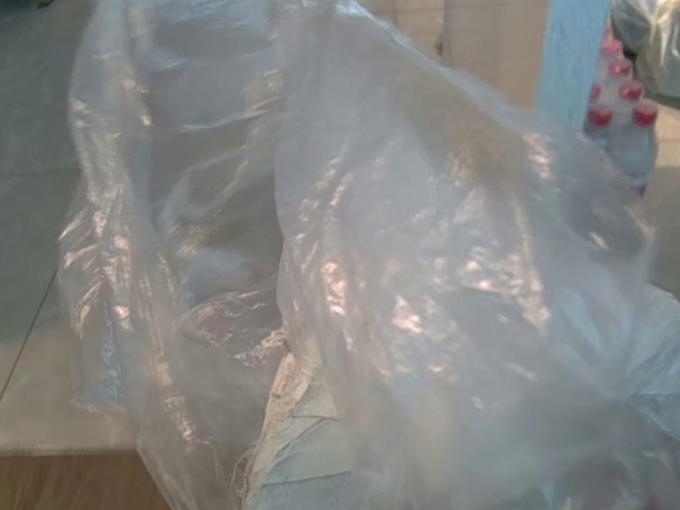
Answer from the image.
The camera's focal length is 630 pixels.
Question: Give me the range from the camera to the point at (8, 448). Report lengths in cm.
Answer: approximately 82.9 cm

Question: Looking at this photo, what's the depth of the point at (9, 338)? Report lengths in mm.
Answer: approximately 967 mm

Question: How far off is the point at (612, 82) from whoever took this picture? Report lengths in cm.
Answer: approximately 100.7 cm

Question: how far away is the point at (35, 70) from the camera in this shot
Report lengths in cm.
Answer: approximately 160.9 cm

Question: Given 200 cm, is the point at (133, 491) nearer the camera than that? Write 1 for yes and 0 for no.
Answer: 1

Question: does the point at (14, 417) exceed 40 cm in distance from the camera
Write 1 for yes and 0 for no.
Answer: 1

